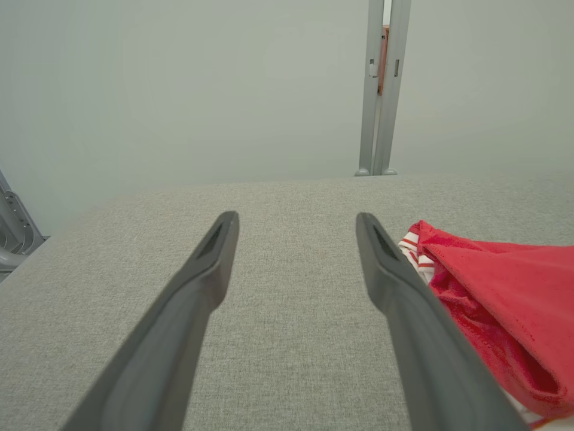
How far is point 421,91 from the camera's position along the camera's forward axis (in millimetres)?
652

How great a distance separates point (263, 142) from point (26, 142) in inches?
24.56

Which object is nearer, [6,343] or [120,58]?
[6,343]

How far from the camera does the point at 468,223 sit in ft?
1.06

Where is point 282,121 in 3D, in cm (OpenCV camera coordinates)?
(-1.0, -23.1, 70.5)

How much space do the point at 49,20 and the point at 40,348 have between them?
70.3 cm

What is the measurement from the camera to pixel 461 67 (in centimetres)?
62.0

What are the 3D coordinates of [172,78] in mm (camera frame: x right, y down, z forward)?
(-261, -314, 654)

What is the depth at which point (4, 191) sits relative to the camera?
81.0cm

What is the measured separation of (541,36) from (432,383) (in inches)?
33.14

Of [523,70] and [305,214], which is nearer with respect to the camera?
[305,214]

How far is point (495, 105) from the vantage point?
660mm

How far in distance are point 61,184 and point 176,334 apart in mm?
968

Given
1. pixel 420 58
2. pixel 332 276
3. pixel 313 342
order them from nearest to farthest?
pixel 313 342 → pixel 332 276 → pixel 420 58

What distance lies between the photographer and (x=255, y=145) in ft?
2.42

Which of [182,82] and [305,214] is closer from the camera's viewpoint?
[305,214]

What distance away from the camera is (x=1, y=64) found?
0.63 m

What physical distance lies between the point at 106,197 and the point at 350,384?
0.85 metres

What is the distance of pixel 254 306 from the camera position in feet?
0.83

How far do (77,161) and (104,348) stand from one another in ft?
2.37

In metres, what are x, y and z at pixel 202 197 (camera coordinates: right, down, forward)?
(-0.124, -0.027, 0.430)

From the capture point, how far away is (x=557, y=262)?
0.23 metres

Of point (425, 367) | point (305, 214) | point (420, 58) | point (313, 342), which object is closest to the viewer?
point (425, 367)
